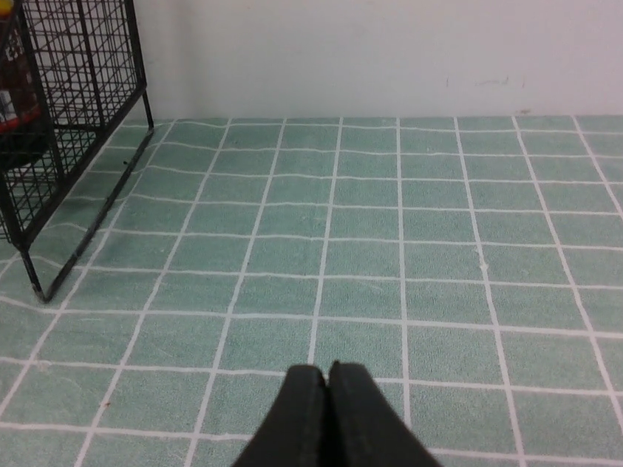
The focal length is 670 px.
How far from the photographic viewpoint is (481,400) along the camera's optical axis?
316mm

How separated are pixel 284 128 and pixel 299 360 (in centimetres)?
28.1

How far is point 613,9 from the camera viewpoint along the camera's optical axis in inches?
20.69

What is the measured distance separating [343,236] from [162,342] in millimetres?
139

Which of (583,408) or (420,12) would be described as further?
(420,12)

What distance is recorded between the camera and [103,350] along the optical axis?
352 millimetres

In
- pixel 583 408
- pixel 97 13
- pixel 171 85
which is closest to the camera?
pixel 583 408

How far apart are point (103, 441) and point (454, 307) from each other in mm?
195

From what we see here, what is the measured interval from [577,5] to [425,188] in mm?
195

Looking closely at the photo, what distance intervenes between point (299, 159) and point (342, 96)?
0.295 ft

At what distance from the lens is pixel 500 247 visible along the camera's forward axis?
0.42 metres

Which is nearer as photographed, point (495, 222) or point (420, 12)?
point (495, 222)

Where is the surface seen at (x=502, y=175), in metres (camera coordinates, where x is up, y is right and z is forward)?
(0.043, 0.140, 0.495)

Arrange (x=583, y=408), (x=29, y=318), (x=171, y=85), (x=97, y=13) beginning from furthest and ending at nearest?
1. (x=171, y=85)
2. (x=97, y=13)
3. (x=29, y=318)
4. (x=583, y=408)

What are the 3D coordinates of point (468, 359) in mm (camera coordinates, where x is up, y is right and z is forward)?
(-64, 79, 339)

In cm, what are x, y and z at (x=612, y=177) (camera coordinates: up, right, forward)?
(4.0, 21.7, 48.8)

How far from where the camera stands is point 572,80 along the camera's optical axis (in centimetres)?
56.1

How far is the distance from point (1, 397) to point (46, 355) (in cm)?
3.1

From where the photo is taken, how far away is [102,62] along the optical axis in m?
0.53

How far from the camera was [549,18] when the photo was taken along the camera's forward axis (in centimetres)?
53.2

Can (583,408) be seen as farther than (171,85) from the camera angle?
No

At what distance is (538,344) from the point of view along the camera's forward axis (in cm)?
34.7

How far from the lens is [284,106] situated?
59.0cm
